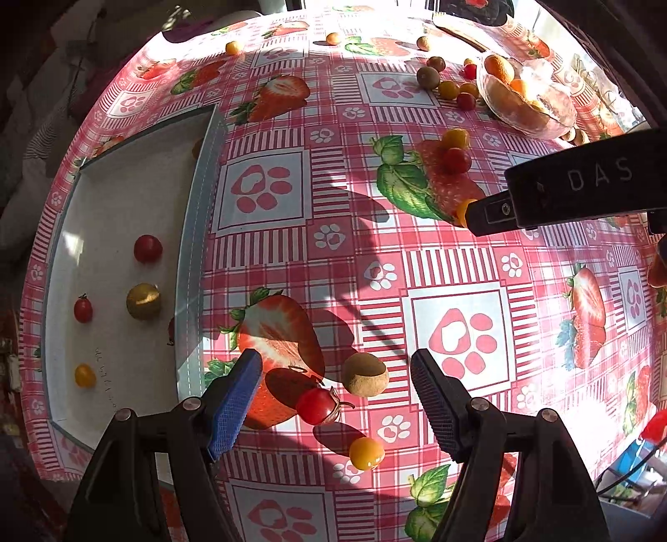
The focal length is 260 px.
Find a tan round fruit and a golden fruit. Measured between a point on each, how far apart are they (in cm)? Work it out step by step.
Tan round fruit: at (364, 375), depth ≈ 12.4 cm
Golden fruit: at (143, 301), depth ≈ 13.7 cm
Difference across the image ≈ 14.8 cm
Depth difference = 13.7 - 12.4 = 1.3 cm
Total distance = √(difference across the image² + depth difference²) = √(14.8² + 1.3²) = 14.9 cm
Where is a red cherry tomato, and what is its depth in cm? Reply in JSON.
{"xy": [317, 406], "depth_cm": 12.5}
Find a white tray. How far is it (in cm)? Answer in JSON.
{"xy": [125, 200], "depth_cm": 18.6}
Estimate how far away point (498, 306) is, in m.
0.149
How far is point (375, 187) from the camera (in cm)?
17.4
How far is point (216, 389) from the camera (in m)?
0.081
